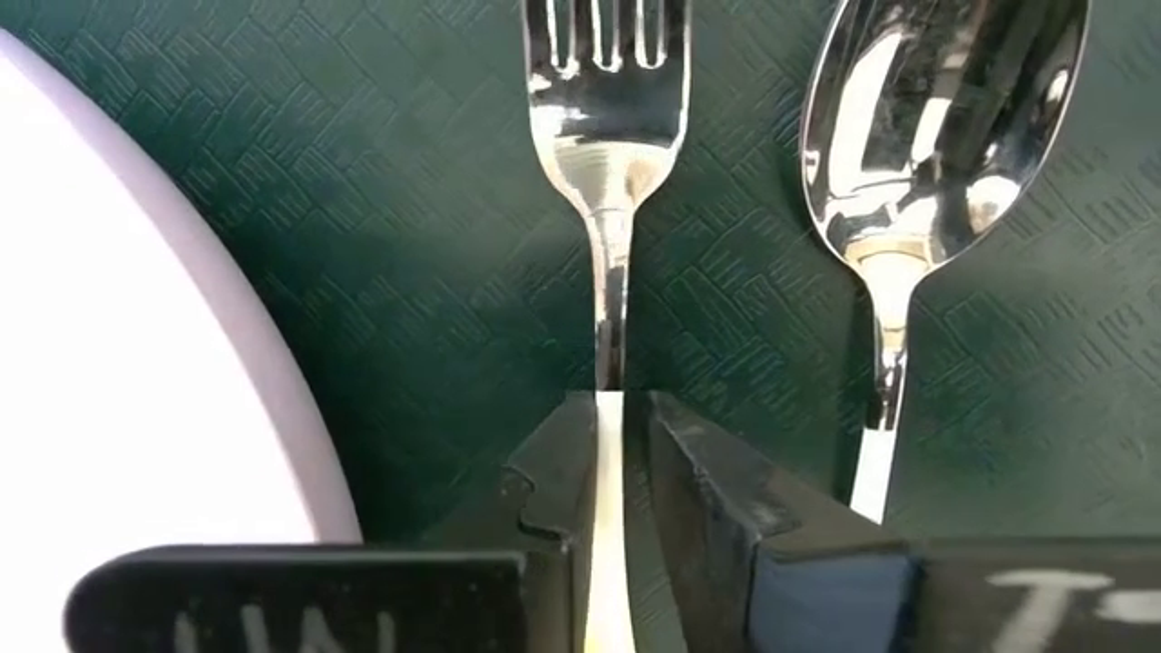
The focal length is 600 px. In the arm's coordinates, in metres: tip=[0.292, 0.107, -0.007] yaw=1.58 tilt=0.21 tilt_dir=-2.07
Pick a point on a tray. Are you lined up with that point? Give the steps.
Tray: pixel (363, 216)
Going straight down, the gripper lands at: (635, 422)
Offset right in the picture ≈ -0.055 m
Offset up in the picture ≈ 0.036 m
Picture right, in the arm's axes = (cos(yaw), sin(yaw)) = (cos(1.58), sin(1.58)) = (-0.009, 1.000)
Picture up, in the arm's axes = (-sin(yaw), cos(yaw)) = (-1.000, -0.009)
Move = offset right · picture right + offset up · picture up = -0.055 · (-0.009, 1.000) + 0.036 · (-1.000, -0.009) = (-0.036, -0.055) m
Goal = tip + move = (0.292, 0.107) + (-0.036, -0.055) = (0.256, 0.052) m
Distance to move = √((-0.036)² + (-0.055)²) = 0.066 m
Lined up (within 0.02 m)? 0.066 ≥ 0.02, so no
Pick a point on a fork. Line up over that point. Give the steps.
Fork: pixel (604, 109)
Going straight down, the gripper lands at: (635, 422)
Offset right in the picture ≈ -0.006 m
Offset up in the picture ≈ 0.055 m
Picture right, in the arm's axes = (cos(yaw), sin(yaw)) = (cos(1.58), sin(1.58)) = (-0.009, 1.000)
Picture up, in the arm's axes = (-sin(yaw), cos(yaw)) = (-1.000, -0.009)
Move = offset right · picture right + offset up · picture up = -0.006 · (-0.009, 1.000) + 0.055 · (-1.000, -0.009) = (-0.055, -0.006) m
Goal = tip + move = (0.292, 0.107) + (-0.055, -0.006) = (0.237, 0.101) m
Distance to move = √((-0.055)² + (-0.006)²) = 0.055 m
Lined up before moving (within 0.02 m)? 0.055 ≥ 0.02, so no
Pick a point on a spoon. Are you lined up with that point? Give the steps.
Spoon: pixel (907, 164)
Going straight down, the gripper lands at: (635, 422)
Offset right in the picture ≈ 0.043 m
Offset up in the picture ≈ 0.047 m
Picture right, in the arm's axes = (cos(yaw), sin(yaw)) = (cos(1.58), sin(1.58)) = (-0.009, 1.000)
Picture up, in the arm's axes = (-sin(yaw), cos(yaw)) = (-1.000, -0.009)
Move = offset right · picture right + offset up · picture up = 0.043 · (-0.009, 1.000) + 0.047 · (-1.000, -0.009) = (-0.047, 0.043) m
Goal = tip + move = (0.292, 0.107) + (-0.047, 0.043) = (0.245, 0.150) m
Distance to move = √((-0.047)² + 0.043²) = 0.064 m
Lined up (within 0.02 m)? 0.064 ≥ 0.02, so no
